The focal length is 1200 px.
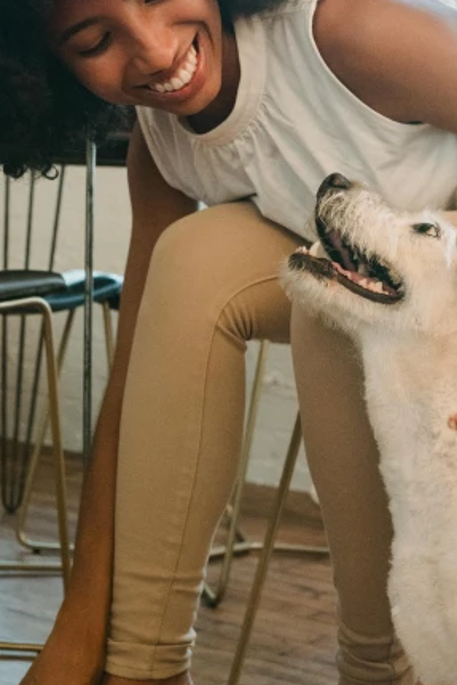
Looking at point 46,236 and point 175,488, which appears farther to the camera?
point 46,236

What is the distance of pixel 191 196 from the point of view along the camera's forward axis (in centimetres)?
144

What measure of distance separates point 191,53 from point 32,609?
44.4 inches

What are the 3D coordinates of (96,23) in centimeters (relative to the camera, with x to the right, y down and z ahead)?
(-13, -32, 121)

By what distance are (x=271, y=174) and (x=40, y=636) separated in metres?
0.95

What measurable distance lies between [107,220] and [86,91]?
1805 mm

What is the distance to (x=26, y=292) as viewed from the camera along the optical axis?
5.00 feet

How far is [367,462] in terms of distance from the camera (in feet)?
3.74

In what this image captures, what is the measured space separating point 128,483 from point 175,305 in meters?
0.18

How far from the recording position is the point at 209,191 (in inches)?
53.0

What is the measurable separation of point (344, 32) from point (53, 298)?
1161 mm

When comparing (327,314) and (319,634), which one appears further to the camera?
(319,634)

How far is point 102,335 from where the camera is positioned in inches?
130

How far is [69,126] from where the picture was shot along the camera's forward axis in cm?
146

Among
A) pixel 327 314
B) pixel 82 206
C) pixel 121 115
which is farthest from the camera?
pixel 82 206

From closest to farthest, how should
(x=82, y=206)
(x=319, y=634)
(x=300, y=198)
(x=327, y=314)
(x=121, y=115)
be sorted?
(x=327, y=314)
(x=300, y=198)
(x=121, y=115)
(x=319, y=634)
(x=82, y=206)

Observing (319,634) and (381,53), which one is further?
(319,634)

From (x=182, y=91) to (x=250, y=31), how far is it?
0.11 metres

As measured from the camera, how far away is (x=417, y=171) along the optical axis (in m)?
1.20

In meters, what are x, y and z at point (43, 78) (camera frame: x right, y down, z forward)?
(-0.20, -0.29, 1.34)

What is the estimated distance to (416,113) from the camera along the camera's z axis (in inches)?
45.2

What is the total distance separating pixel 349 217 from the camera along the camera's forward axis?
100cm

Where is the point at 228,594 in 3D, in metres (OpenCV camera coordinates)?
(0.00, 0.45, 2.17)
